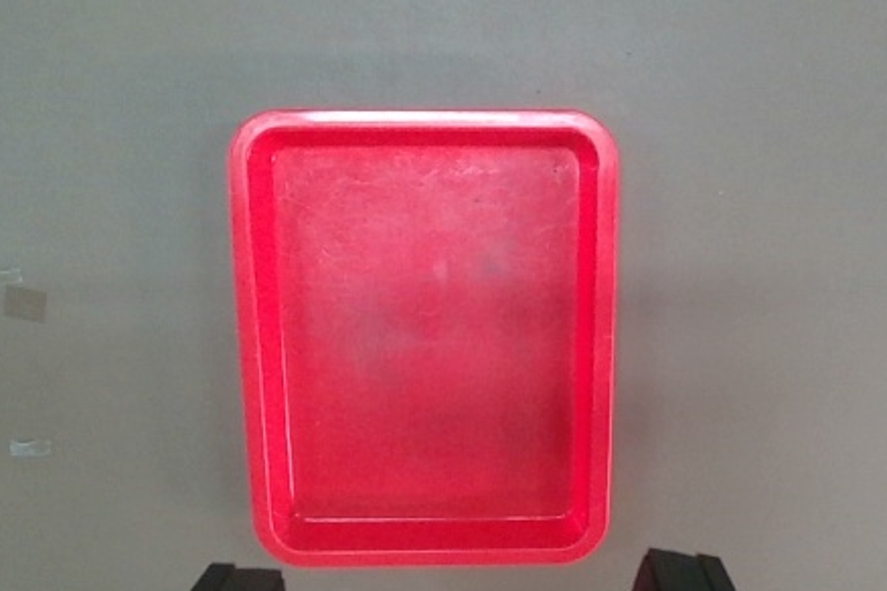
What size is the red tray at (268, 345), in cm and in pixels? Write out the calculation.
Physical size: about 33.1 cm
Opposite edges: (424, 112), (424, 565)
Apparent size = 565 - 112 = 453 px
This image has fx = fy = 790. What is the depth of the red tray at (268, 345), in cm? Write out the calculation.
Depth = focal length * physical size / apparent size = 790 * 33.1 / 453 = 57.7 cm
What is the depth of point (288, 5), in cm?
53.3
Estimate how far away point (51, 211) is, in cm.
55.7
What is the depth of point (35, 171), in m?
0.551
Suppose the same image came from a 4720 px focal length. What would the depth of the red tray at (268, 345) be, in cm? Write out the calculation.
Depth = focal length * physical size / apparent size = 4720 * 33.1 / 453 = 344.9 cm
